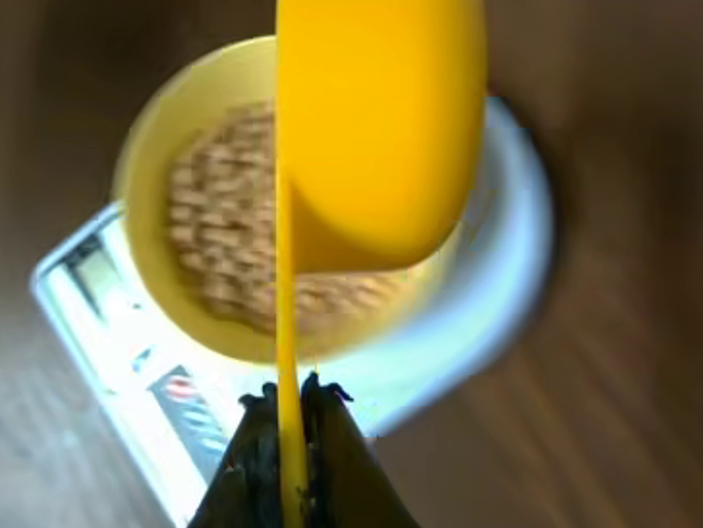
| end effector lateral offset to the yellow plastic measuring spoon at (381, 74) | Right by 16 millimetres. |
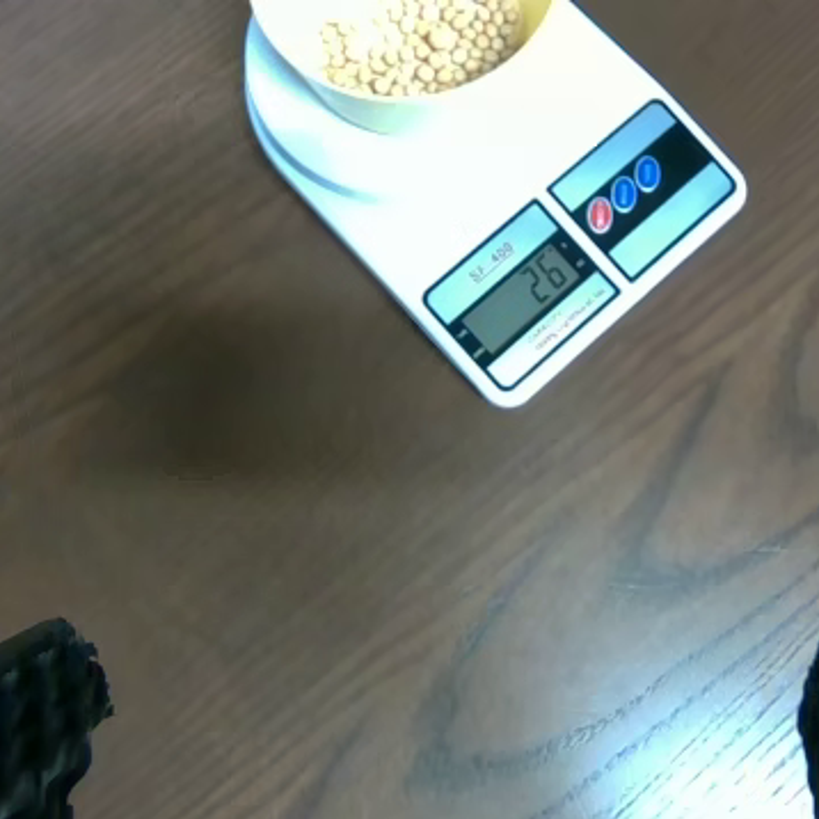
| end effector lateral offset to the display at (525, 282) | Right by 29 millimetres. |
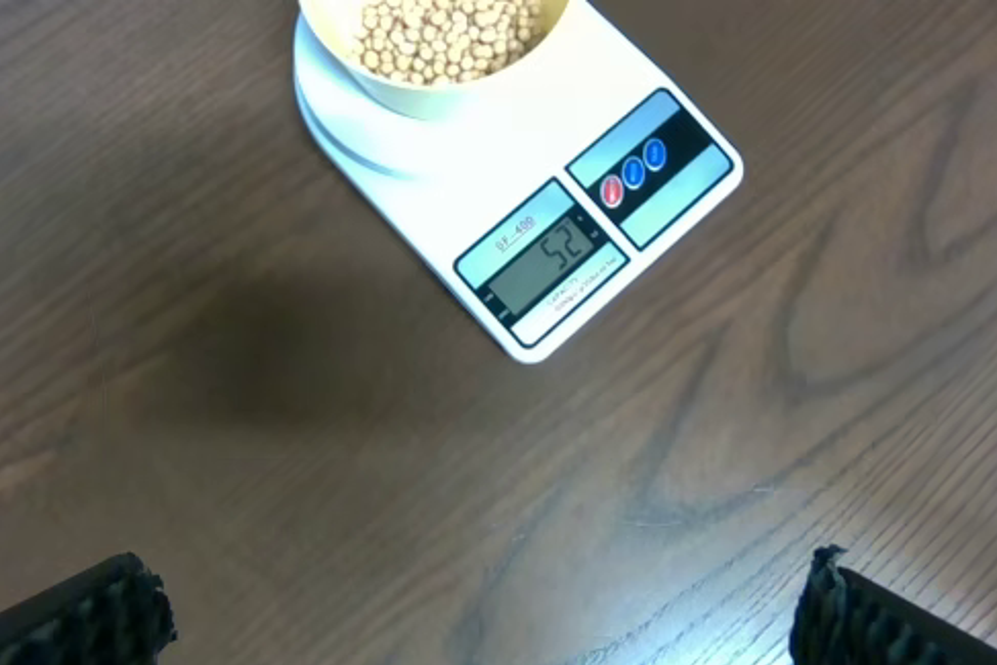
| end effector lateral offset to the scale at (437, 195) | Left by 22 millimetres. |
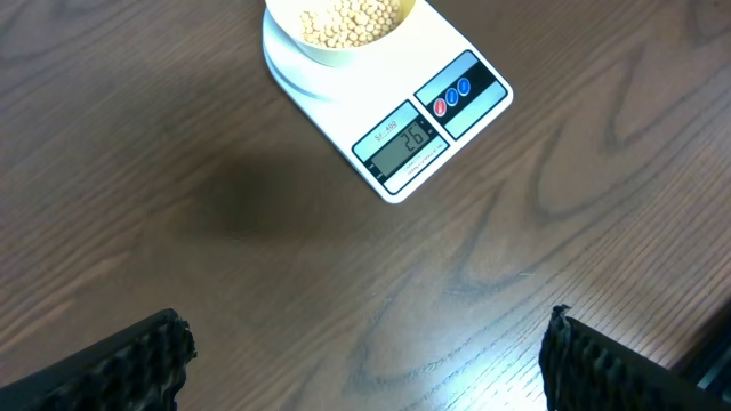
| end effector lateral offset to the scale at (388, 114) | Right by 18 millimetres. |
